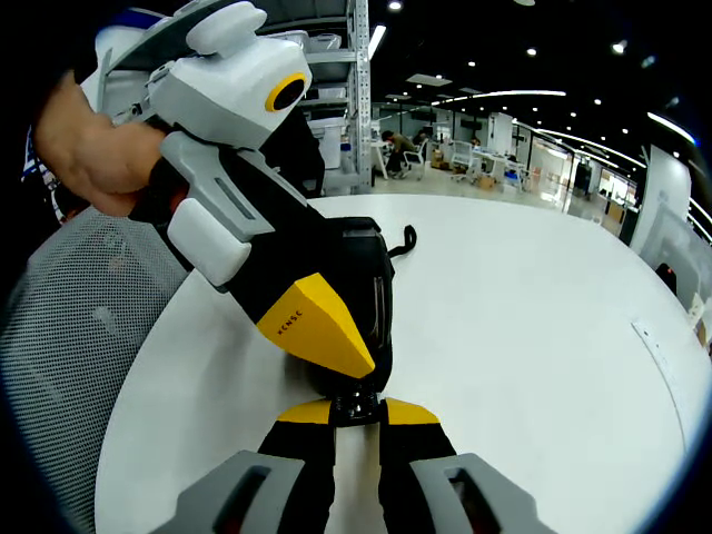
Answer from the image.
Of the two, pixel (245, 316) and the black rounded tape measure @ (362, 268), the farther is pixel (245, 316).
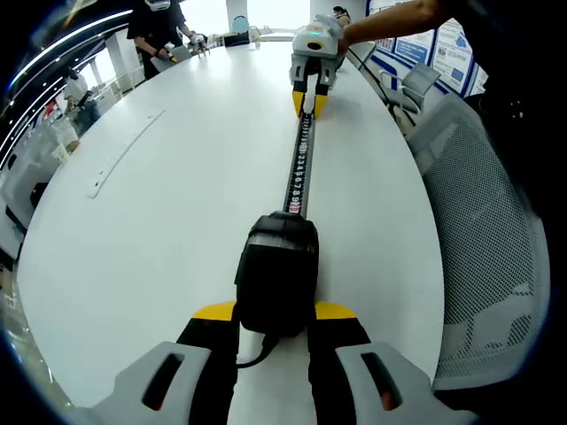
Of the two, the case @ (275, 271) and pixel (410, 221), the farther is pixel (410, 221).
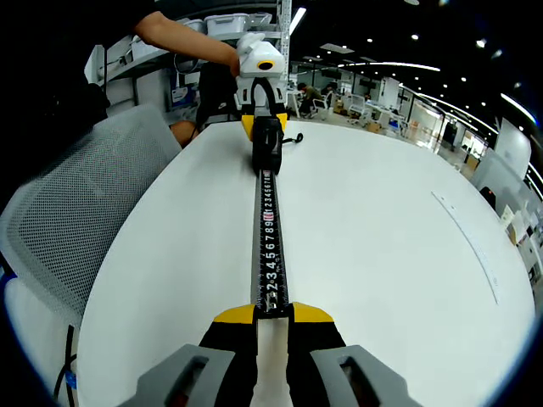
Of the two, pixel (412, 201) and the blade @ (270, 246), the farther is pixel (412, 201).
